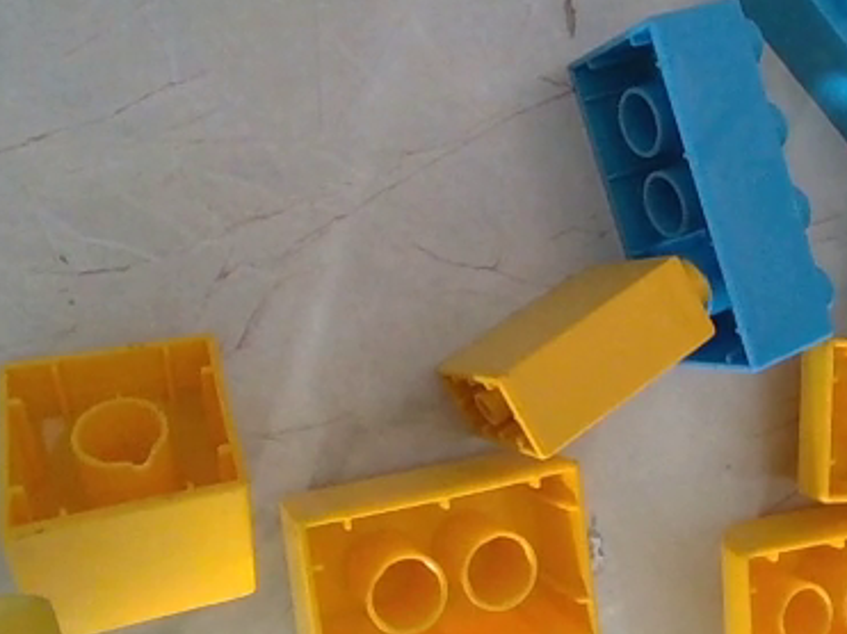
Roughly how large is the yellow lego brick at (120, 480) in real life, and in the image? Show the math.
Real size ~ 4.1 cm
Edges: (101, 353), (141, 621)
Size in the image = sqrt((141 - 101)**2 + (621 - 353)**2) = 271 px
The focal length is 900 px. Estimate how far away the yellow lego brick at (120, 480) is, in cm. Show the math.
Distance from the camera = focal length * real size / size in the image = 900 * 4.1 / 271 = 13.6 cm
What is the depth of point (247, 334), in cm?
15.4
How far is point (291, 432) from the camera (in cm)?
15.7
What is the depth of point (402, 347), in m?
0.164
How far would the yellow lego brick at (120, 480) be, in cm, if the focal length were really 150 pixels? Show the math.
Distance from the camera = focal length * real size / size in the image = 150 * 4.1 / 271 = 2.3 cm
